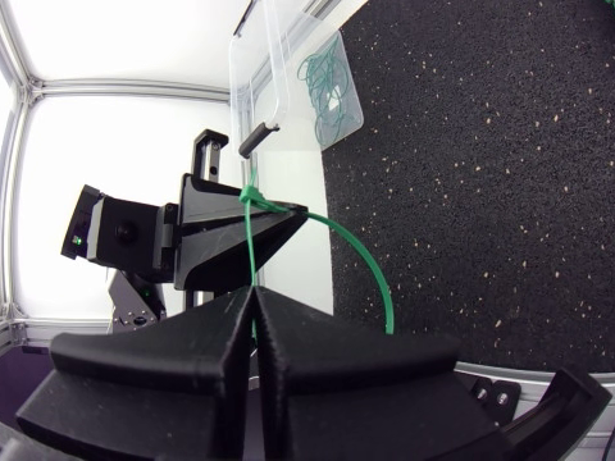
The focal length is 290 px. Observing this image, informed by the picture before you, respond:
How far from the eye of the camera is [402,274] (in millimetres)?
413

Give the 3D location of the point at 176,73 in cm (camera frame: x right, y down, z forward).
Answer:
(-38.2, -47.9, 72.4)

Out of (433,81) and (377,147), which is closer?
(433,81)

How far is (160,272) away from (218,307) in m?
0.126

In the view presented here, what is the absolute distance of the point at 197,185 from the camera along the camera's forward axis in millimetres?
167

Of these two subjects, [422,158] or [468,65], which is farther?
[422,158]

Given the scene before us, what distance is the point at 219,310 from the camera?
0.075 metres

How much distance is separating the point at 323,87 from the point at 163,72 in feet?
1.868

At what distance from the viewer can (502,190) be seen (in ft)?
0.907

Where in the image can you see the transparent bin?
[258, 58]

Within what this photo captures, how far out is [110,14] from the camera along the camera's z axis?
1.356 ft

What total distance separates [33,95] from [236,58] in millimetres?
671

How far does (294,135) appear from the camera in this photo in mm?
443

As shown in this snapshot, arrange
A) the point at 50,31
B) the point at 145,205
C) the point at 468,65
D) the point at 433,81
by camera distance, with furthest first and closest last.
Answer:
the point at 50,31 > the point at 433,81 > the point at 468,65 > the point at 145,205

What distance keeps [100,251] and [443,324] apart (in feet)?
1.266

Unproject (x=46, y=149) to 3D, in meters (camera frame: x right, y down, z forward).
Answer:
(-0.736, -0.231, 0.560)

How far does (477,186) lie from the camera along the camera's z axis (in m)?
0.306

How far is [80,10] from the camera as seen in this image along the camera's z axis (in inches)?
14.00
